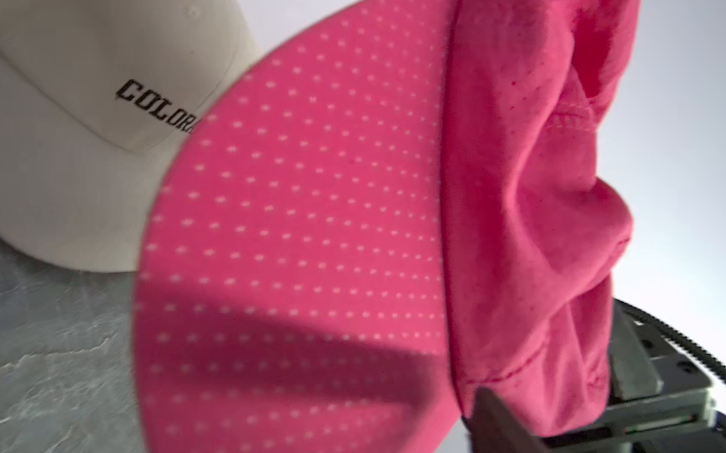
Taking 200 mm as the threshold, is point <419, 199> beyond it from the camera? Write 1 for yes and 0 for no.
0

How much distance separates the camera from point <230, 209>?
60 mm.

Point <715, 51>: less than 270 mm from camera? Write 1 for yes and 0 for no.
0

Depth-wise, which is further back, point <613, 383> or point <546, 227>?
Point <613, 383>.

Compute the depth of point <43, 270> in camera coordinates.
198 mm.

